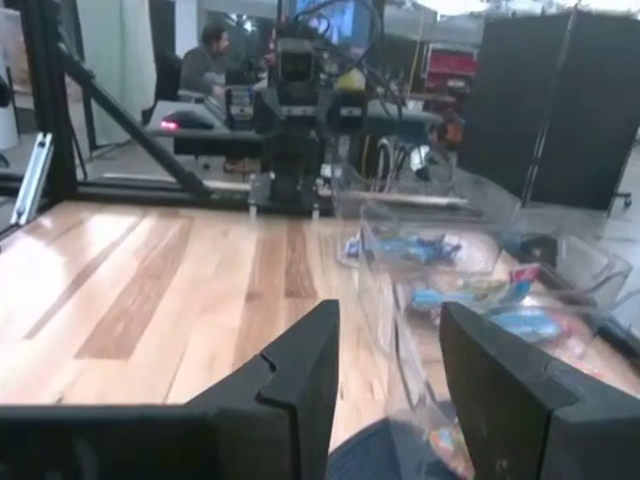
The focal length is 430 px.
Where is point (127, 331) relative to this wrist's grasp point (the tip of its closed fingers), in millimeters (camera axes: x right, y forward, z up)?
(-202, 318, -68)

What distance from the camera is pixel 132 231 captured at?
65.2 centimetres

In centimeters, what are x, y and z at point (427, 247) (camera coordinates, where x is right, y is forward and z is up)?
(15.9, 62.9, -1.1)

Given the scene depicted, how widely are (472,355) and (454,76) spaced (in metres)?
5.208

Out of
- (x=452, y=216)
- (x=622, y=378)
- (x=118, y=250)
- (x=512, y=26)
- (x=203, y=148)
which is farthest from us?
(x=512, y=26)

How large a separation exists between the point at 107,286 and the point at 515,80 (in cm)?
454.8

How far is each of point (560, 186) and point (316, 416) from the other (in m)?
4.776

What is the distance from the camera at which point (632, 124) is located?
3.829 m

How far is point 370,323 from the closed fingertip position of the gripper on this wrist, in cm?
37.0

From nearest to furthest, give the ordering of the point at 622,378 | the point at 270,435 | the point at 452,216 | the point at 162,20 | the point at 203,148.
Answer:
the point at 270,435 < the point at 622,378 < the point at 452,216 < the point at 203,148 < the point at 162,20

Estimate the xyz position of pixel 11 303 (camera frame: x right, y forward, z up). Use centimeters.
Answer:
(-31.1, 45.5, -6.4)

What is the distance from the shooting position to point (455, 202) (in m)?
0.897

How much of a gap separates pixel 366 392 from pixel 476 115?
190.32 inches

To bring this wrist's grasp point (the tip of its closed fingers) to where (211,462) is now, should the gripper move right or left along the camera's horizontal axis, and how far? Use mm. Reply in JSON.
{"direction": "left", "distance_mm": 27}

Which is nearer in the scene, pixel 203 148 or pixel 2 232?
pixel 2 232

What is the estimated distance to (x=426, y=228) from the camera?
0.760m

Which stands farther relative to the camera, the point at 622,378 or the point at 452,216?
the point at 452,216

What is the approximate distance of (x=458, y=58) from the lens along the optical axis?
183.67 inches

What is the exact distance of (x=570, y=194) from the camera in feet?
13.705

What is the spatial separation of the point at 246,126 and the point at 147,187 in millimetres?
292

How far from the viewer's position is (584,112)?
151.12 inches

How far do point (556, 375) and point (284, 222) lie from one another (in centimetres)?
68.3

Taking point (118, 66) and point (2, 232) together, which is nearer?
point (2, 232)

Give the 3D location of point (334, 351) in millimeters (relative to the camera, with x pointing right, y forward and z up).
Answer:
(3, 88, -23)

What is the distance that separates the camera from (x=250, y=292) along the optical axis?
1.678 feet

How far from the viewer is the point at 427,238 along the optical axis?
27.95 inches

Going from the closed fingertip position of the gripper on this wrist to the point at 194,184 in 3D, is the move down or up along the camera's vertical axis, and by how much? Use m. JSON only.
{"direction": "up", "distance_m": 0.114}
